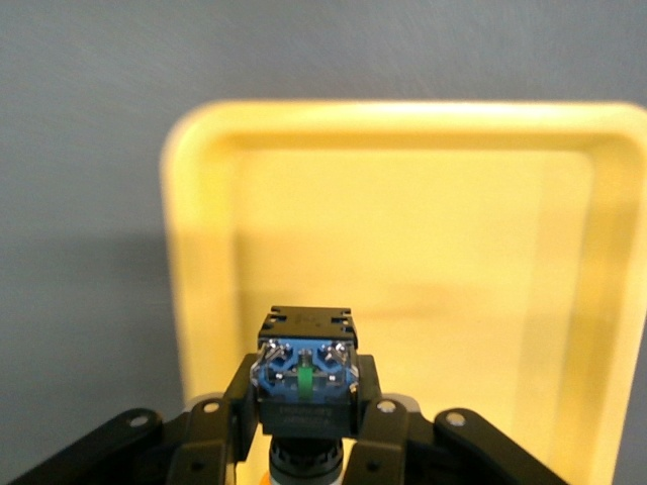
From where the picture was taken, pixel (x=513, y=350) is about 258 mm away.
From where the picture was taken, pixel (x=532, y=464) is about 91 mm away.
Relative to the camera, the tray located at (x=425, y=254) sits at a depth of 243 mm.
